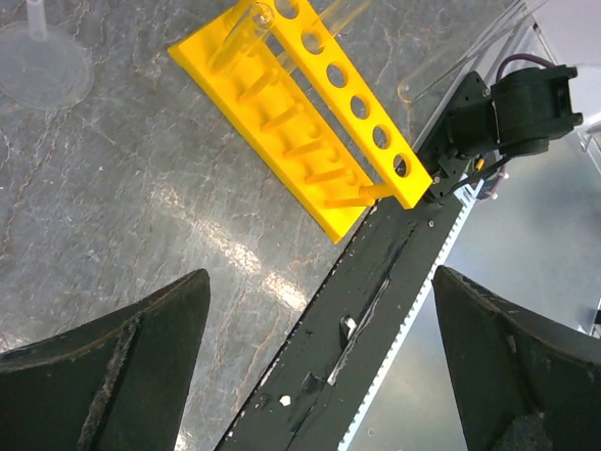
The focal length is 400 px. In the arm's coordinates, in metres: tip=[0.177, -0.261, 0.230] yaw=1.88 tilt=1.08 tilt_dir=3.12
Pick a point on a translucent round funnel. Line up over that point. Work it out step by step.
Translucent round funnel: pixel (41, 66)
Where the gripper would land: (186, 272)
Offset right in the image ≈ -0.110 m
Offset up in the image ≈ 0.149 m
Image right, in the arm's axes = (cos(yaw), sin(yaw)) = (cos(1.88), sin(1.88)) = (-0.304, 0.953)
Image up, in the arm's axes = (-sin(yaw), cos(yaw)) = (-0.953, -0.304)
Move = offset right · image right + offset up · image up = -0.110 · (-0.304, 0.953) + 0.149 · (-0.953, -0.304) = (-0.109, -0.150) m
Target = tip + move = (0.177, -0.261) + (-0.109, -0.150) = (0.068, -0.411) m
Length of the move = √((-0.109)² + (-0.150)²) = 0.185 m
Lined up already (within 0.02 m)? 0.185 ≥ 0.02, so no
